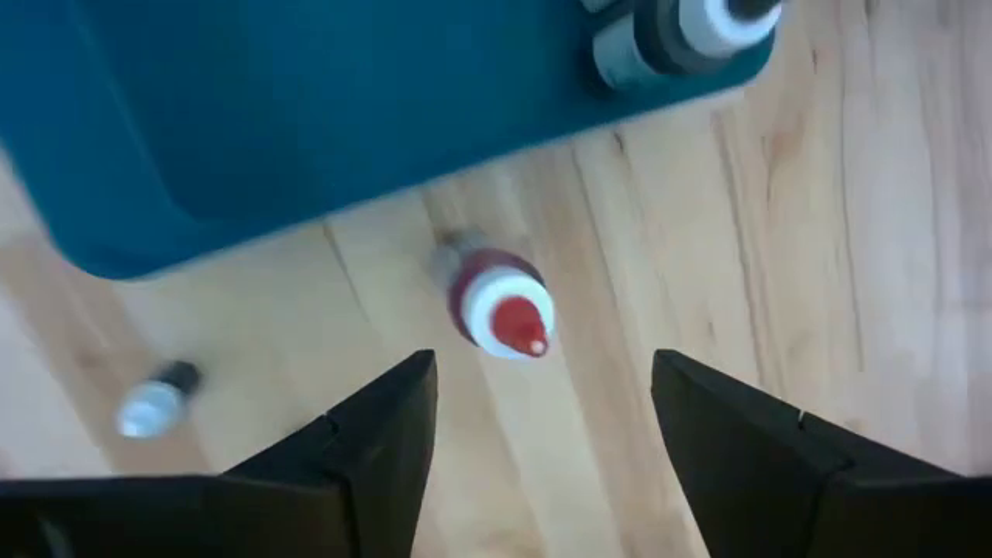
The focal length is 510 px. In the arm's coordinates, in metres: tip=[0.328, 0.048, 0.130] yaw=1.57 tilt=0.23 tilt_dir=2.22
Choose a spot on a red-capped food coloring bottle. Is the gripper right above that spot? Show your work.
Red-capped food coloring bottle: at (502, 310)
Spot straight below the gripper: (507, 311)
Offset right in the image ≈ 0.000 m
Offset up in the image ≈ 0.000 m
Image right, in the arm's axes = (cos(yaw), sin(yaw)) = (cos(1.57), sin(1.57)) = (0.001, 1.000)
Image up, in the arm's axes = (-sin(yaw), cos(yaw)) = (-1.000, 0.001)
Move = offset right · image right + offset up · image up = 0.000 · (0.001, 1.000) + 0.000 · (-1.000, 0.001) = (0.000, 0.000) m
Goal = tip + move = (0.328, 0.048) + (0.000, 0.000) = (0.328, 0.048) m
Distance to move = √(0.000² + 0.000²) = 0.000 m
Lined up (within 0.02 m)? 0.000 < 0.02, so yes
